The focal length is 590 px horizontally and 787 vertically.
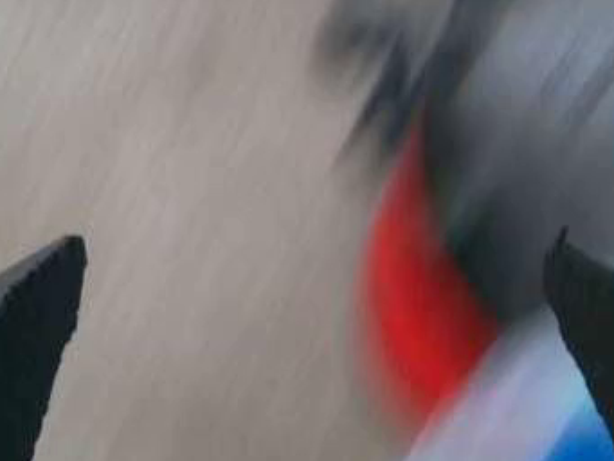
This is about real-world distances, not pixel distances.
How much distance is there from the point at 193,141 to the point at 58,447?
0.191m

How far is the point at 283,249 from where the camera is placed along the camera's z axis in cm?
43.0

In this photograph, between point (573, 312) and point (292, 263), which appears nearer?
point (573, 312)

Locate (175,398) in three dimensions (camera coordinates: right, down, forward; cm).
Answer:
(-9.2, 8.8, 39.8)

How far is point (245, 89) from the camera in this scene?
1.537 ft

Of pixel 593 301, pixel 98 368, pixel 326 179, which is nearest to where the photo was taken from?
pixel 593 301

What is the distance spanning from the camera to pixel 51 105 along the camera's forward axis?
17.12 inches

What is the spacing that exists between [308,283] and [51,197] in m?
0.195

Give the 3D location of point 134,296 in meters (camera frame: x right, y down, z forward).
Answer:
(-0.124, 0.036, 0.409)

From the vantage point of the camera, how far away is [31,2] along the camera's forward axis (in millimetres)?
474

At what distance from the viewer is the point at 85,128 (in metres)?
0.432

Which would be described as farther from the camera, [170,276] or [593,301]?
[170,276]

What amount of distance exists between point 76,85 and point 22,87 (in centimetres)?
4.2

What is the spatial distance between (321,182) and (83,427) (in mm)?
220

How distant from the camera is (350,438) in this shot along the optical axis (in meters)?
0.409

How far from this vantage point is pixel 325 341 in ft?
1.388

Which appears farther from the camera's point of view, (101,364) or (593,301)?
(101,364)

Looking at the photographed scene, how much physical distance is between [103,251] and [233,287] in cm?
9.6

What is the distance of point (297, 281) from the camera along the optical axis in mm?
429

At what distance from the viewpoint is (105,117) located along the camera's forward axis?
1.431 ft

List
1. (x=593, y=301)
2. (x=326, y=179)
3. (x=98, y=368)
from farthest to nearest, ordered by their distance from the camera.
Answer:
(x=326, y=179) → (x=98, y=368) → (x=593, y=301)

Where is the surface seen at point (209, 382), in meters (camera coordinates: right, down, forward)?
(-0.068, 0.080, 0.402)
